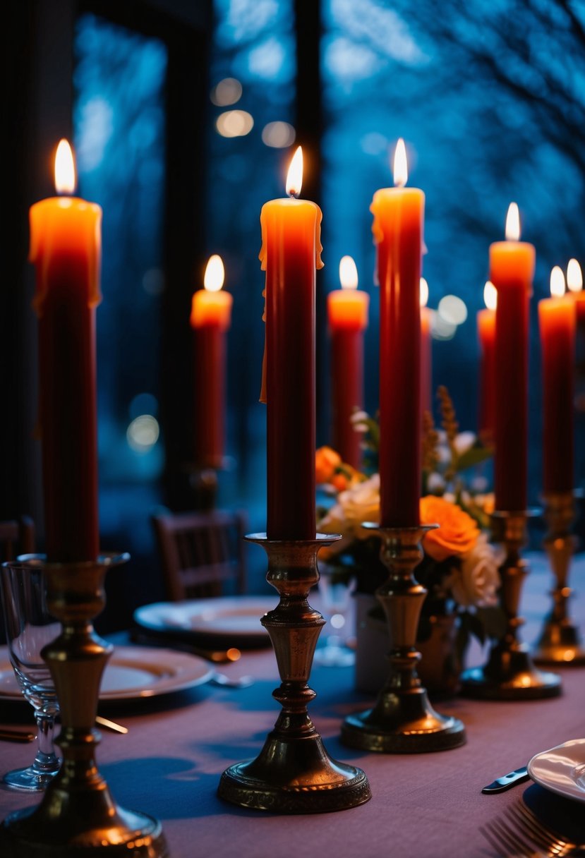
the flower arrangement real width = 22.9cm
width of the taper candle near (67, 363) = 3.3cm
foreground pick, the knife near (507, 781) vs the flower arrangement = The knife
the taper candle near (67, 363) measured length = 25.4cm
